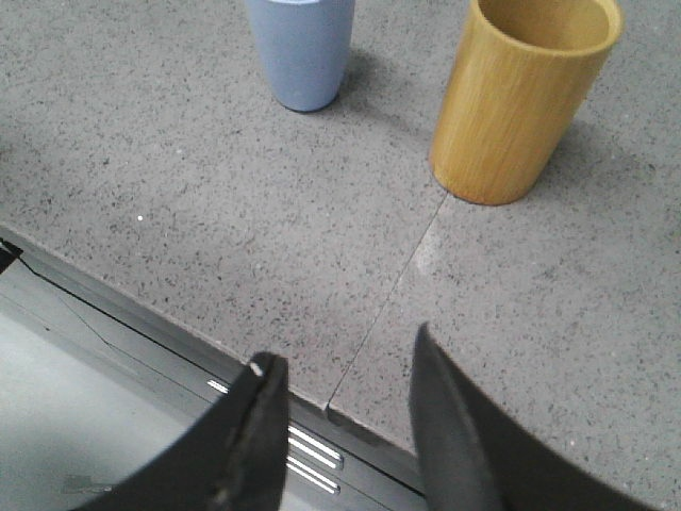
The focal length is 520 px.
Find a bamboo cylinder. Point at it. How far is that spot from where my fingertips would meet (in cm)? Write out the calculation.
Where the fingertips would meet: pixel (350, 387), depth ~ 11.7 cm
Bamboo cylinder: pixel (530, 55), depth ~ 26.7 cm
Forward = object depth - fingertip depth = 26.7 - 11.7 = 15.0 cm
Right of the fingertips ~ 9.5 cm
Down from the fingertips ~ -12.7 cm
Straight-line distance = sqrt(forward**2 + right**2 + down**2) = sqrt(15.0**2 + 9.5**2 + (-12.7)**2) = 21.8 cm
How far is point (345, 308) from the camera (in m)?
0.331
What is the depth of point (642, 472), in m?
0.284
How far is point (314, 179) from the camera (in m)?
0.384
